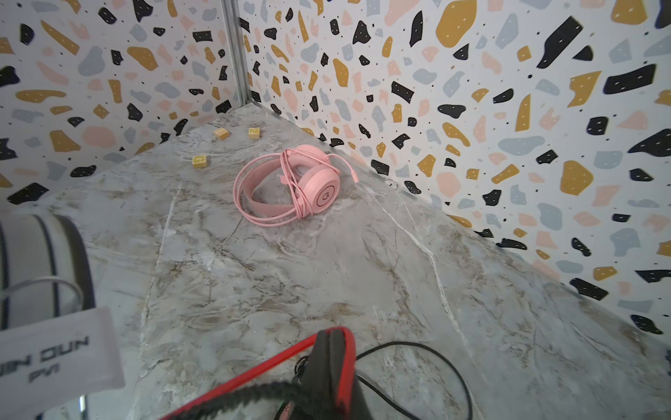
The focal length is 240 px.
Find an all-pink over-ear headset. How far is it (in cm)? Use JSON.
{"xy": [313, 188], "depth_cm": 46.2}
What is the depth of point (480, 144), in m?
0.47
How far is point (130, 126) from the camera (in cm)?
61.0
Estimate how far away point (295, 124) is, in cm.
76.5
